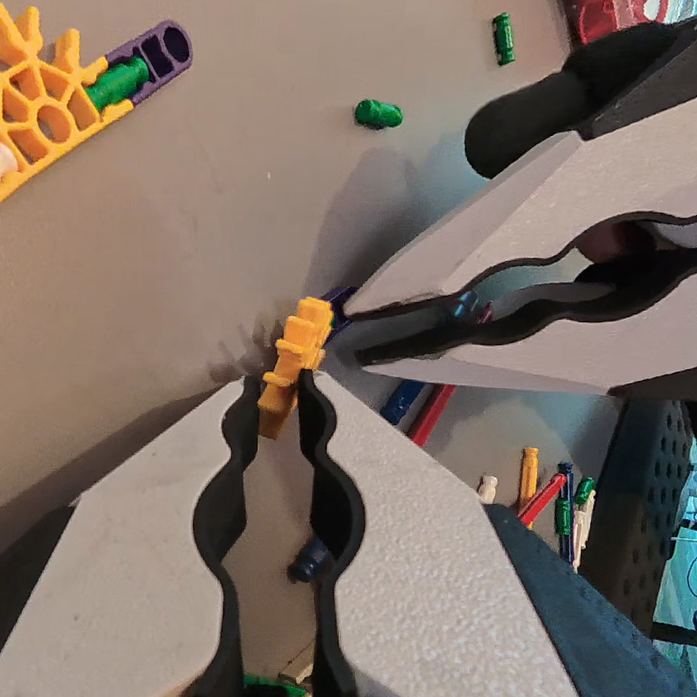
> Does the spot at pixel (186, 500) sit beyond the 3.6 cm mark from the camera?
Yep.
> The spot at pixel (158, 631) is how far from the camera?
6.8 cm.
> depth of the spot at pixel (302, 91)
18.5 cm.
> Say how far the spot at pixel (158, 631) is from the spot at pixel (302, 91).
15.4 cm.
> So how far is the spot at pixel (186, 500) from the spot at pixel (382, 452)?
3.4 cm.
